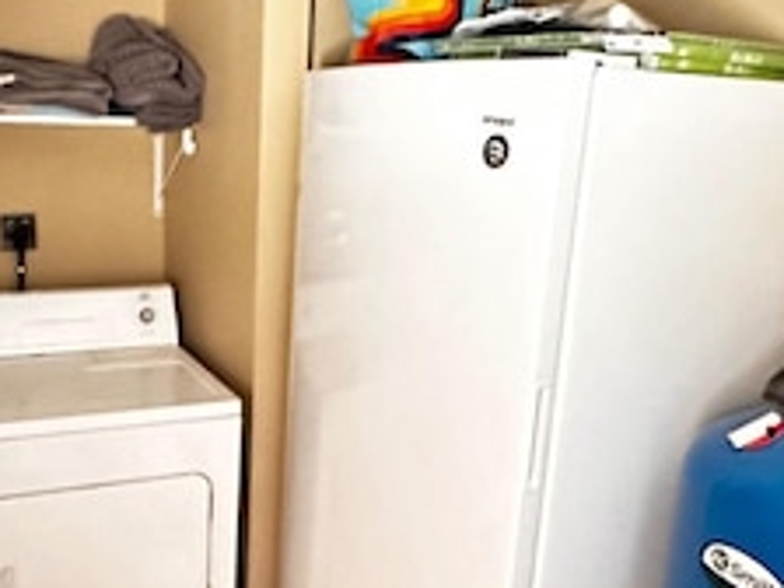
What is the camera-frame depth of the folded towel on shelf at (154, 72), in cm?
223.8
